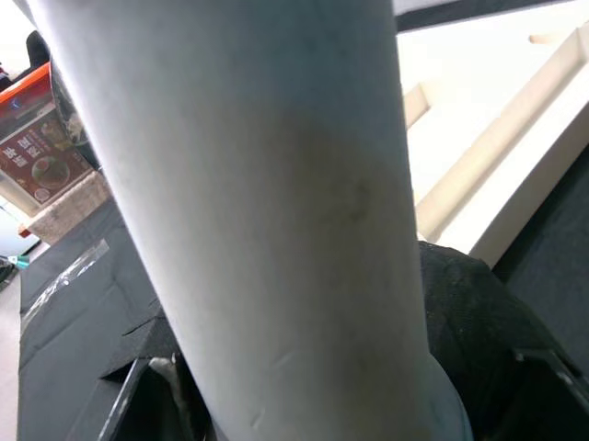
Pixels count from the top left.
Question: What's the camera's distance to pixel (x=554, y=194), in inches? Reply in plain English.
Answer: Looking through the camera, pixel (x=554, y=194) is about 10.2 in away.

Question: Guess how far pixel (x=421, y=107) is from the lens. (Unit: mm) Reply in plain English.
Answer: In this image, the depth of pixel (x=421, y=107) is roughly 391 mm.

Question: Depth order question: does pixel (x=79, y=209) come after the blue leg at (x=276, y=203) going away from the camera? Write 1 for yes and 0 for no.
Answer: 1

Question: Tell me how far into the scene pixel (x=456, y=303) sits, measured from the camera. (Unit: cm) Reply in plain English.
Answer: The z-distance from the camera to pixel (x=456, y=303) is 6.8 cm.

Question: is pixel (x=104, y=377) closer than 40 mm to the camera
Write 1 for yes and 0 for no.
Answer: 0

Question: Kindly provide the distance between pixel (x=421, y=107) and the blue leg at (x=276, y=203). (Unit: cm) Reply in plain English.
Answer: Straight-line distance, pixel (x=421, y=107) to the blue leg at (x=276, y=203): 38.4 cm.

